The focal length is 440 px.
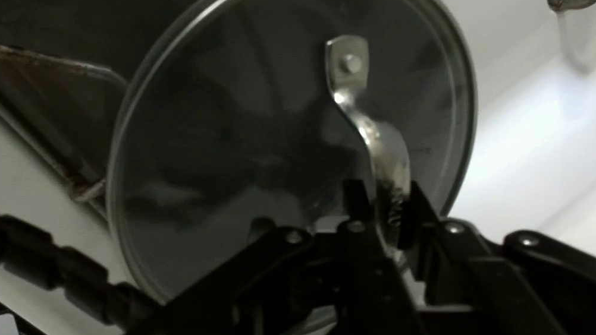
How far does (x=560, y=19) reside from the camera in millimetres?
387

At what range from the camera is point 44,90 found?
245 mm

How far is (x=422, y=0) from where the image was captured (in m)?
0.18

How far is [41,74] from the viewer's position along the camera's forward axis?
0.24m

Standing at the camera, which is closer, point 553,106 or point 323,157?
point 323,157

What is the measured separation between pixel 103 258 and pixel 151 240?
0.14 meters

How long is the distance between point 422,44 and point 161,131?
0.383 ft

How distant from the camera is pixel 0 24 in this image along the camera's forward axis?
222mm

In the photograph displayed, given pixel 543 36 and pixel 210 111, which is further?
pixel 543 36

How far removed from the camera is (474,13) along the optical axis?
13.60 inches

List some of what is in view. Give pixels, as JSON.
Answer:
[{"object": "clear pot lid", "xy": [237, 127]}]

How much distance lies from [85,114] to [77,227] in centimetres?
7.6

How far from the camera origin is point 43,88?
0.24 m

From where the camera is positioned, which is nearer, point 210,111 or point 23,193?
point 210,111

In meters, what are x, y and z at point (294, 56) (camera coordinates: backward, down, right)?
(-0.178, -0.045, -0.002)

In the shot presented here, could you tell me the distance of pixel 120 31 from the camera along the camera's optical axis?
247mm

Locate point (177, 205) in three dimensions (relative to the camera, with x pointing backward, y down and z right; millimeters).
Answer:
(-188, 16, -52)

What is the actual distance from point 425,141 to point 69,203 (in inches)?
8.56
